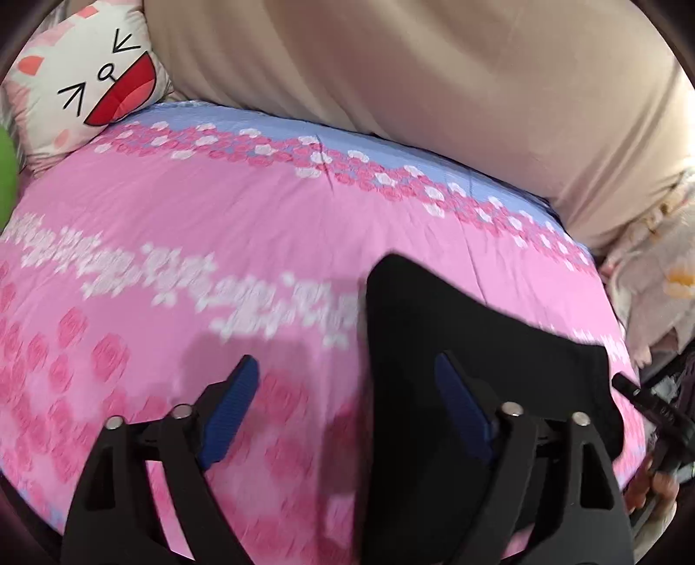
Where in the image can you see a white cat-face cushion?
(87, 82)

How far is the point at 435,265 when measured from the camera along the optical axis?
0.32 m

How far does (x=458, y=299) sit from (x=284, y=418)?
205 mm

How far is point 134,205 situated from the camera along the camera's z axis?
9.33 inches

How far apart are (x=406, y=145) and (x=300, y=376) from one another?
1.701 ft

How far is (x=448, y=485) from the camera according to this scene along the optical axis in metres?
0.13

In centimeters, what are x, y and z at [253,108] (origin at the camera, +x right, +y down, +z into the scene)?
(-19.8, -37.4, 45.5)

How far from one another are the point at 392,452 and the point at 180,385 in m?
0.15

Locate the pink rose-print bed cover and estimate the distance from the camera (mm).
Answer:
(216, 226), 254 mm

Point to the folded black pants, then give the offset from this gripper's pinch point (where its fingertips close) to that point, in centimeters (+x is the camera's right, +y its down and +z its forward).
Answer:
[469,347], offset (11.7, 2.6, 9.8)

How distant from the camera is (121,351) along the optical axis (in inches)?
5.82

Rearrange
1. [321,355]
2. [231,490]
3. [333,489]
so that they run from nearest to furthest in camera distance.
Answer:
[231,490], [333,489], [321,355]

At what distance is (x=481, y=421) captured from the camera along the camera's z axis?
6.9cm

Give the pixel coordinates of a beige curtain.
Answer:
[434,78]

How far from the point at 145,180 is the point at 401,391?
0.39 metres

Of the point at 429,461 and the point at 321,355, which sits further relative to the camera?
the point at 321,355

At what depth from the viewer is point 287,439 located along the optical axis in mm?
156

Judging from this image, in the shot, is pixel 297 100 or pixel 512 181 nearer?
pixel 297 100

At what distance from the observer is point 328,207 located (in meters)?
0.32

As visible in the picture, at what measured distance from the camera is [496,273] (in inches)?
13.70

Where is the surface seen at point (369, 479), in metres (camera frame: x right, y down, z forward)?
(0.017, 0.138, 0.151)
